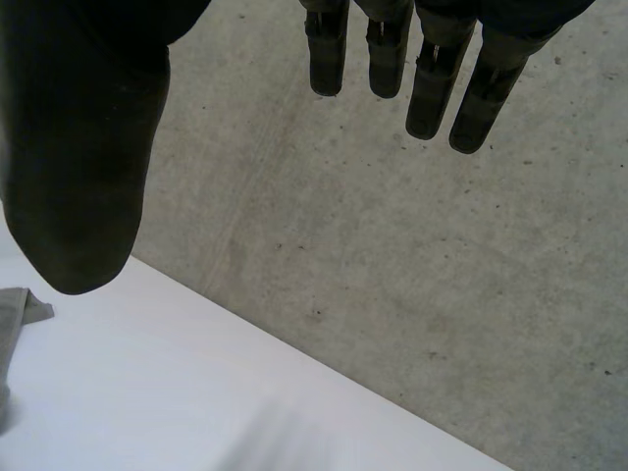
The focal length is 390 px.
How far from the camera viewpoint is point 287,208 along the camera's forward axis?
67.3cm

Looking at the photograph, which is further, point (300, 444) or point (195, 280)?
point (195, 280)

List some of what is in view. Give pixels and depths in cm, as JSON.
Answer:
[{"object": "towel", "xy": [18, 314], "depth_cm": 45.1}]

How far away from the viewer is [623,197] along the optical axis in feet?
1.82

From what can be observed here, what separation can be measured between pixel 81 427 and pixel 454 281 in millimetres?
527

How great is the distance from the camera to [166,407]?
0.44 metres

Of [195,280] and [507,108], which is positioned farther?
[195,280]

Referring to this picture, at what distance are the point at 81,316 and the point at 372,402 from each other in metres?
0.45

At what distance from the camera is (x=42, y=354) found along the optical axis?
429 mm

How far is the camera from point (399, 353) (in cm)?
64.3

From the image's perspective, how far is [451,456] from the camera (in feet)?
1.90

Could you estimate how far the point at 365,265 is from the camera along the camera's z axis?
25.50 inches

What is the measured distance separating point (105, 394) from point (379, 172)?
0.48m

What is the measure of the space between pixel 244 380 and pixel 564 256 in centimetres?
50.7

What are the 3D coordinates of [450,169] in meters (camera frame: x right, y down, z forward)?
(0.221, -0.099, 0.607)

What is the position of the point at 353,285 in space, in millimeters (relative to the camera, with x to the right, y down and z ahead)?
(73, 89, 654)

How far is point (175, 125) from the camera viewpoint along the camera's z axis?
712mm

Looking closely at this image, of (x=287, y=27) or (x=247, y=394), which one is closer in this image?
(x=247, y=394)
